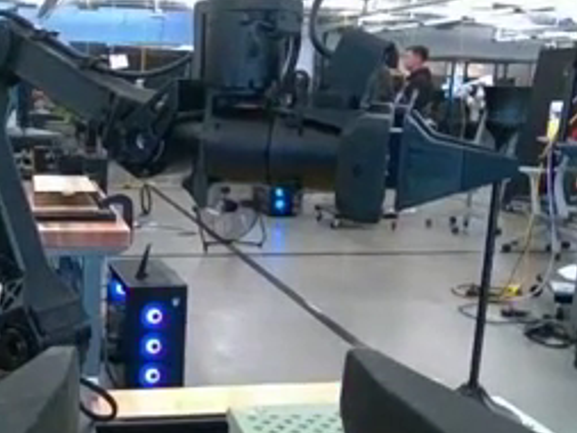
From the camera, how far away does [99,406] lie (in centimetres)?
77.4

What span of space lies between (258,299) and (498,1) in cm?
281.0

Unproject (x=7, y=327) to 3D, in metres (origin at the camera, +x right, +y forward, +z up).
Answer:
(-0.264, 0.660, -0.104)

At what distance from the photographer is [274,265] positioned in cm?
505.1

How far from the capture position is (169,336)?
275.7cm

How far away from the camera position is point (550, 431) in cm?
291.3

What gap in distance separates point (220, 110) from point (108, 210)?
162.7 centimetres

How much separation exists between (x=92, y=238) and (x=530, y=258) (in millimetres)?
4290

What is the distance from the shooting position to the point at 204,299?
417.1cm

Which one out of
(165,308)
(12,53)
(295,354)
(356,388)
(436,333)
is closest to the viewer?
(356,388)

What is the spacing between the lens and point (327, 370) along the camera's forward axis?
330.6 centimetres

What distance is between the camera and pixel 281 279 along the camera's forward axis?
4.75 metres

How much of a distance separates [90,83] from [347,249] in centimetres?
508.6

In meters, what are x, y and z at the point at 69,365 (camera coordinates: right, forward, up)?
(-0.029, 0.094, -0.020)

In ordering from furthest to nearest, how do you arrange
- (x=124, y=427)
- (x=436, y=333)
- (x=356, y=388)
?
(x=436, y=333), (x=124, y=427), (x=356, y=388)

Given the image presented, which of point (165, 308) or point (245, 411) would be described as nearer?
point (245, 411)

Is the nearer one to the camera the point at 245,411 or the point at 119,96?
the point at 245,411

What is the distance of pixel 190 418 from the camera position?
76.7cm

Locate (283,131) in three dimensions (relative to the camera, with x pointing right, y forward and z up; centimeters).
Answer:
(-0.5, 53.0, 5.9)

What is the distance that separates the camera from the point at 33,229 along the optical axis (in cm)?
67.9

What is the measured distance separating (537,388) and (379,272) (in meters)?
1.91

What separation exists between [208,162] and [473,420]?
1.550 feet

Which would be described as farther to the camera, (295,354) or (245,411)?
(295,354)
